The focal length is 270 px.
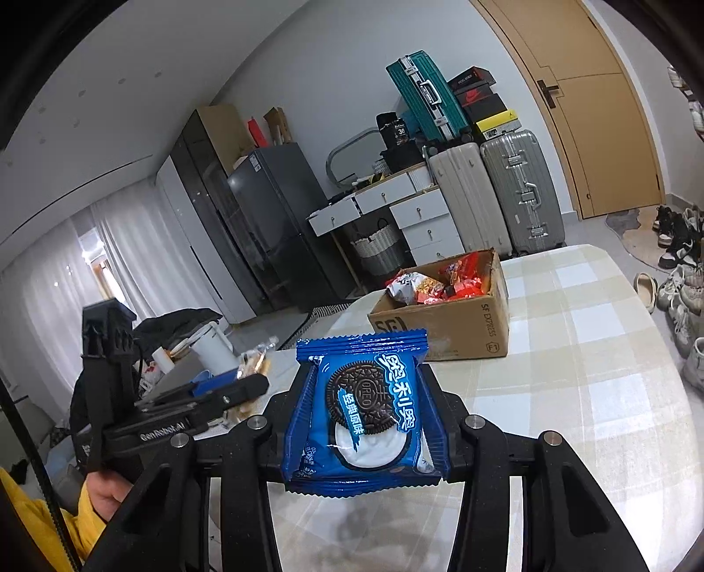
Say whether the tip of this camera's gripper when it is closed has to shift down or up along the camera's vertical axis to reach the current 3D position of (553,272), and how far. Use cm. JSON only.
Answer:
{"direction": "up", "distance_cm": 11.0}

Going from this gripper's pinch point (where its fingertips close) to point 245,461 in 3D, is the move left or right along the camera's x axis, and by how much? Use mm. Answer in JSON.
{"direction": "left", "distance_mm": 32}

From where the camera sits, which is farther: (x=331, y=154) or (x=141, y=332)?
(x=331, y=154)

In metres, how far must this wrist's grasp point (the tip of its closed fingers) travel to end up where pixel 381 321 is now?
0.331

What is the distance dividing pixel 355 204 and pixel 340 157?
2.608ft

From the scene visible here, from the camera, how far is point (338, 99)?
7.089ft

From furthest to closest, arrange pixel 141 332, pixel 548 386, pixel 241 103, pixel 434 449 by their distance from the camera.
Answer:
1. pixel 241 103
2. pixel 141 332
3. pixel 548 386
4. pixel 434 449

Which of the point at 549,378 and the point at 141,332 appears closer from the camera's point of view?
the point at 549,378

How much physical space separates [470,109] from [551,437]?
7.368ft

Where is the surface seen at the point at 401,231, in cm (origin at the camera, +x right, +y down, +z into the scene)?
(32.6, -64.8, 228.8)

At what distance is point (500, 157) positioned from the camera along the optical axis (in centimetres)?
145.8

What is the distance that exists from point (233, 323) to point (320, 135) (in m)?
2.937

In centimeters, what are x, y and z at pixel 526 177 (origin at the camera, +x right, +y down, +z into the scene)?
(109.0, -85.9, 143.7)

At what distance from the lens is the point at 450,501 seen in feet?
0.736

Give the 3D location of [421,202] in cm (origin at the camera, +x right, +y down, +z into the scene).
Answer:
(44.3, -79.5, 194.7)

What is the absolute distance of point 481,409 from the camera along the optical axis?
31.7 cm

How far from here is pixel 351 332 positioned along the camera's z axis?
712mm

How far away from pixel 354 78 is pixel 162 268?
3512 mm

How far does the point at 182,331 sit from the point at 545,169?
9.381 ft

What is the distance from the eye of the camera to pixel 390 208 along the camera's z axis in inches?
81.54

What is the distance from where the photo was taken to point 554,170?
1814mm

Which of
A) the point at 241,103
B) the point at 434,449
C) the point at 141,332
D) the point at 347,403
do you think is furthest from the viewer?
the point at 241,103

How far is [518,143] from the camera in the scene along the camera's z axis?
1.335 meters

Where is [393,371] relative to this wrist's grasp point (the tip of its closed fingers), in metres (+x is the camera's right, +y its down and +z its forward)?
(0.011, -0.010, -0.021)

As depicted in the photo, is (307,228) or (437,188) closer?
(437,188)

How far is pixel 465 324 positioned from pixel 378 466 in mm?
330

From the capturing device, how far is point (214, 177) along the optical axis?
2616 millimetres
